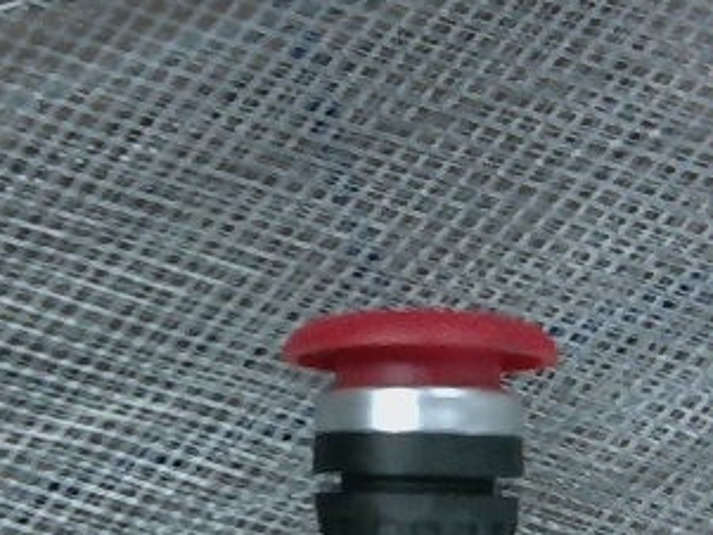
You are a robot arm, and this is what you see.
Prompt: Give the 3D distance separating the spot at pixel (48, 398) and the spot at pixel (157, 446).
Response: approximately 2.9 cm

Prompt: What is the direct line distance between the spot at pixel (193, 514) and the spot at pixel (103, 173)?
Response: approximately 9.1 cm

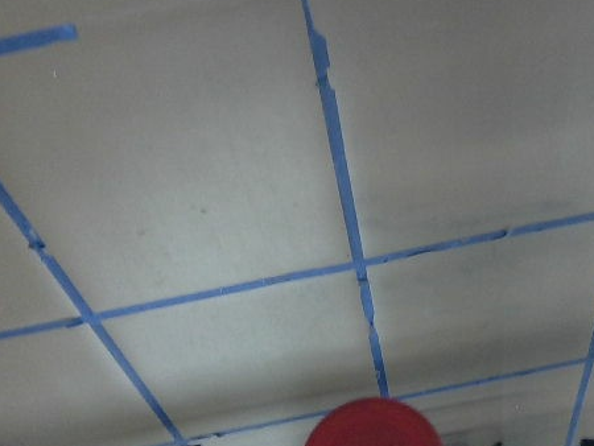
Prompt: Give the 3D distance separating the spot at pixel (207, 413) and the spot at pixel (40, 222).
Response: approximately 21.6 cm

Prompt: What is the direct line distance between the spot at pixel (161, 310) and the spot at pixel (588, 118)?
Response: approximately 33.2 cm

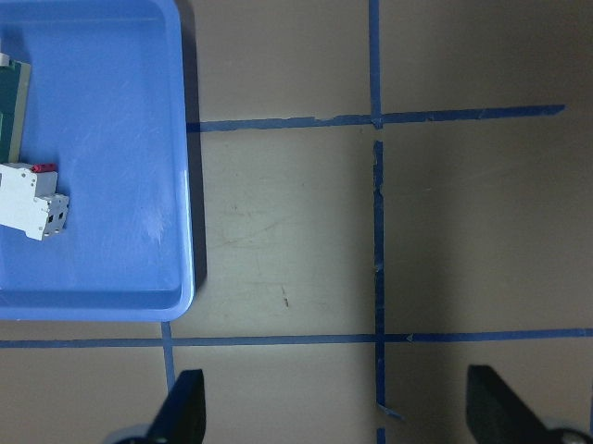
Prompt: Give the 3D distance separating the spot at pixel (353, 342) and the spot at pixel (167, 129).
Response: approximately 30.4 cm

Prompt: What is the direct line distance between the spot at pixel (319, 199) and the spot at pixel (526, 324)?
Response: approximately 26.4 cm

